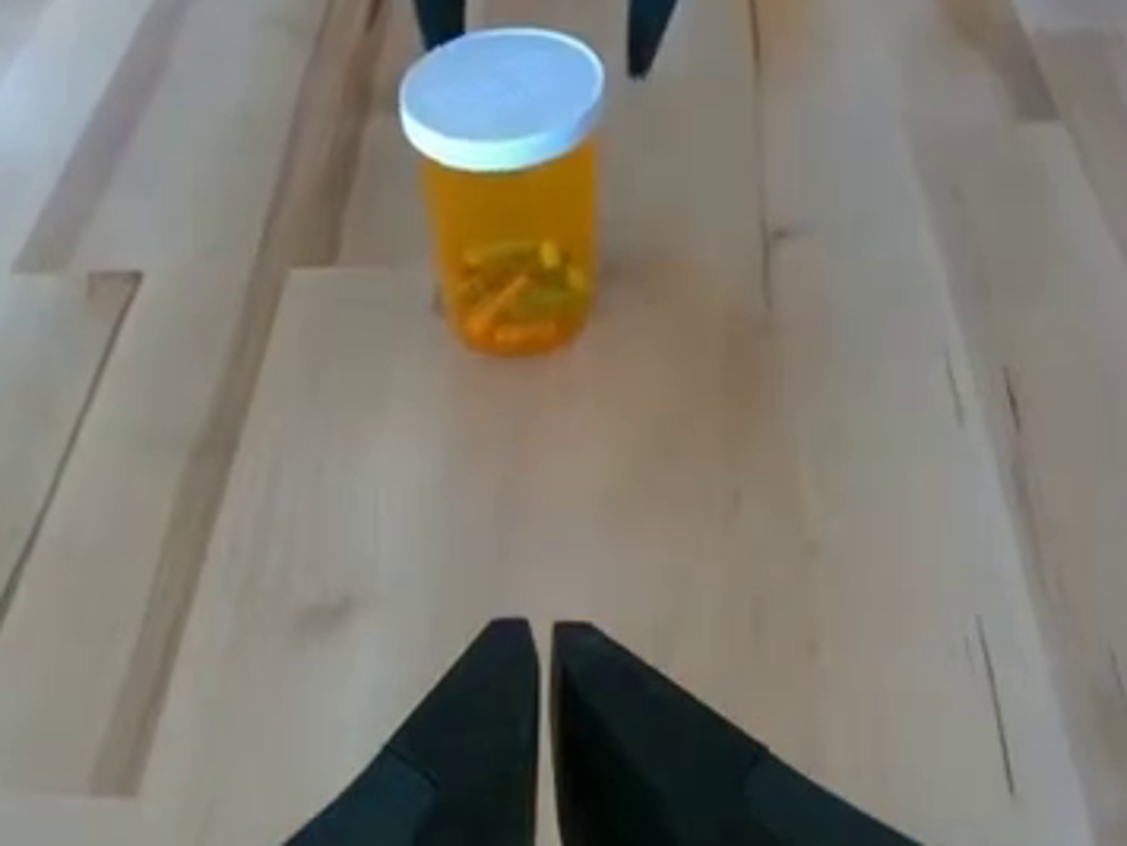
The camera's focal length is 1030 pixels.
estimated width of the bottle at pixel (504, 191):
3.8 cm
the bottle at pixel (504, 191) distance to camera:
22.3 cm
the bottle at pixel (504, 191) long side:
7.6 cm
